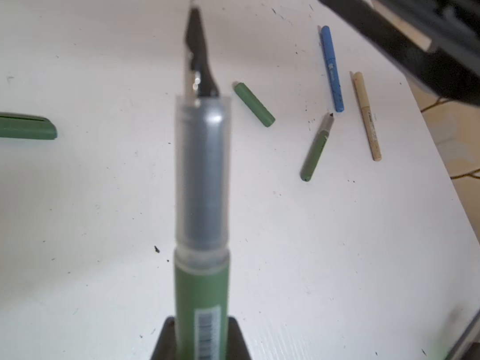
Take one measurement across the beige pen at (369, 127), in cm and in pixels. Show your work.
True size ~ 13.8 cm
Edge pixels: (356, 72), (378, 160)
Apparent size = sqrt((378 - 356)**2 + (160 - 72)**2) = 91 px
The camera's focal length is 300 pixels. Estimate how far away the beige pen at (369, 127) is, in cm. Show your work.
Depth = focal length * true size / apparent size = 300 * 13.8 / 91 = 45.5 cm
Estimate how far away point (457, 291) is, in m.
0.442
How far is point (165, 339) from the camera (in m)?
0.080
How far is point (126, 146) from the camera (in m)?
0.254
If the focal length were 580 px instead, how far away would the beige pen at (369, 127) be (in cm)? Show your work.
Depth = focal length * true size / apparent size = 580 * 13.8 / 91 = 88.0 cm
